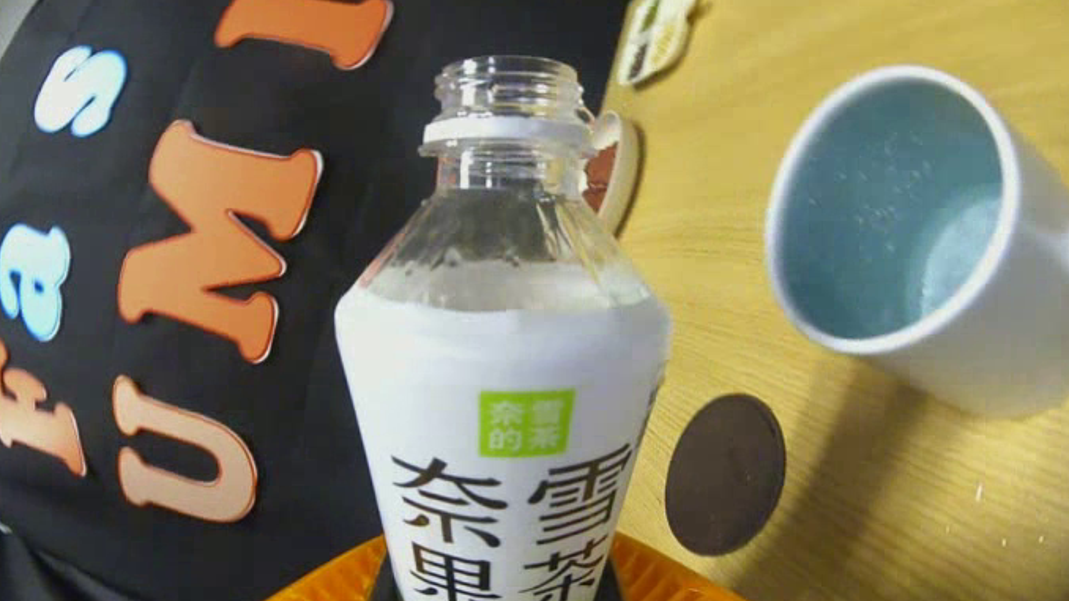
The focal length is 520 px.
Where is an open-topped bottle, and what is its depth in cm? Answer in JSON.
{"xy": [500, 406], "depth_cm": 7.5}
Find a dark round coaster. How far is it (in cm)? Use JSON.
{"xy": [726, 474], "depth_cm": 28.5}
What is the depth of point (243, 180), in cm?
69.4
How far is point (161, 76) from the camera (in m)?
0.660
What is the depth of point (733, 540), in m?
0.259
